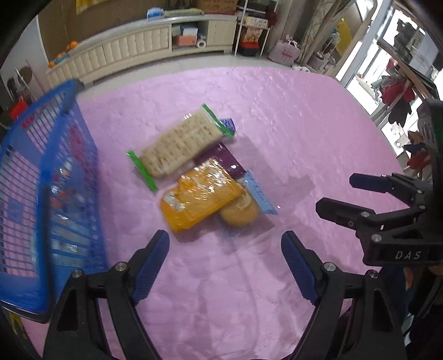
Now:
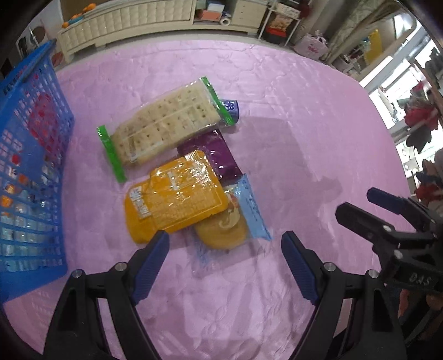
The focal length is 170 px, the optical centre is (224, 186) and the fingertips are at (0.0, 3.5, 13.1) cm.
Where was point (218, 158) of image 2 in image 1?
[226, 162]
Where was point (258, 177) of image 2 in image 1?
[258, 171]
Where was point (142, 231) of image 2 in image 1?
[180, 223]
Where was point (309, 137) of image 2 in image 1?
[294, 137]
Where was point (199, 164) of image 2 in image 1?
[214, 167]
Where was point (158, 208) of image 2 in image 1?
[190, 203]
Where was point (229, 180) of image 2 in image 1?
[238, 176]
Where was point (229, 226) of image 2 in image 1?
[245, 206]
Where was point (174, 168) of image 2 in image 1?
[196, 173]
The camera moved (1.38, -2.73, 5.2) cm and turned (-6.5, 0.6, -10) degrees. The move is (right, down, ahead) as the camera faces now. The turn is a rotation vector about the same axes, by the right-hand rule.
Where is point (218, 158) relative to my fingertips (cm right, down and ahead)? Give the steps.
In image 1: (226, 162)
Lens distortion: small
Corrected for the turn = (226, 162) rotated by (6.5, -0.6, 10) degrees = (230, 143)
Shift in y = 143 - 158 = -15 px
Pixels from centre = 143 - 186 = -43 px
Depth = (focal length · move down - pixels from centre · move ahead) / shift = (170 · (-2.73) - (-43) · 5.2) / (-15) = (-464.1 - (-223.6)) / (-15) = -240.5 / (-15) = 16.0 cm
Right of the camera = (x - centre x) · depth / focal length = (218 - 224) · 16.0 / 170 = -0.6 cm
Down from the camera = (y - centre y) · depth / focal length = (158 - 186) · 16.0 / 170 = -2.6 cm
From the fingertips = (right, down, depth) - fingertips = (-0.6, -2.6, 16.0) - (0.0, 3.5, 13.1) = (-0.6, -6.1, 2.9) cm
Between the fingers? no
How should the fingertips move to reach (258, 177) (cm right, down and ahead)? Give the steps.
In image 1: (258, 171)
Lens distortion: small
Corrected for the turn = (258, 171) rotated by (6.5, -0.6, 10) degrees = (260, 158)
Shift in y = 158 - 177 = -19 px
Pixels from centre = 158 - 186 = -28 px
Depth = (focal length · move down - pixels from centre · move ahead) / shift = (170 · (-2.73) - (-28) · 5.2) / (-19) = (-464.1 - (-145.6)) / (-19) = -318.5 / (-19) = 16.8 cm
Right of the camera = (x - centre x) · depth / focal length = (258 - 224) · 16.8 / 170 = 3.4 cm
Down from the camera = (y - centre y) · depth / focal length = (177 - 186) · 16.8 / 170 = -0.9 cm
From the fingertips = (right, down, depth) - fingertips = (3.4, -0.9, 16.8) - (0.0, 3.5, 13.1) = (3.4, -4.4, 3.7) cm
Between the fingers? no
